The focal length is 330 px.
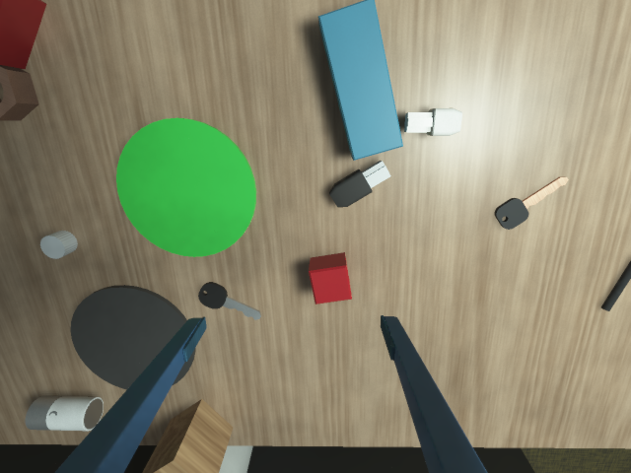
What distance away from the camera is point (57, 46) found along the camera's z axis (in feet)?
0.679

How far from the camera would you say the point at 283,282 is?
254 mm

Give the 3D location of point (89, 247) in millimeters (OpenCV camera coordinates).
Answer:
(-171, 9, 251)

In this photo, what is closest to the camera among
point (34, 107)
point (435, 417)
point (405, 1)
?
point (435, 417)

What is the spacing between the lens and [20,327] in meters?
0.277

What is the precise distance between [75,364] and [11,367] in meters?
0.059

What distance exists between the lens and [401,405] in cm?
28.8

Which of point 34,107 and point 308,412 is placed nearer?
point 34,107

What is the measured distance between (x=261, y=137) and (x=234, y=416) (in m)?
0.245

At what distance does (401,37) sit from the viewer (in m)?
0.198

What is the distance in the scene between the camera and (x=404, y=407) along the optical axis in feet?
0.946

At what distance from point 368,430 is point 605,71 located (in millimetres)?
318

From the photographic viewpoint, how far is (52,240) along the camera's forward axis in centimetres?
23.6

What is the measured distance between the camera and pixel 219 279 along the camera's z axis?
0.837ft

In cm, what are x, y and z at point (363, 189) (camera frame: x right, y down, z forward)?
(3.1, -3.1, 21.7)

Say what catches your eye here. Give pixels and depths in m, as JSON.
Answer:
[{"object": "plug", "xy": [358, 184], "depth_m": 0.216}, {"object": "key", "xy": [222, 299], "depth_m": 0.257}, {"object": "block", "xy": [329, 278], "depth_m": 0.223}, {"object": "coaster", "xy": [186, 187], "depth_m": 0.229}]

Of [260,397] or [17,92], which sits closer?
[17,92]

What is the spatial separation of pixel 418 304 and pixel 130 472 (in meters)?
0.610
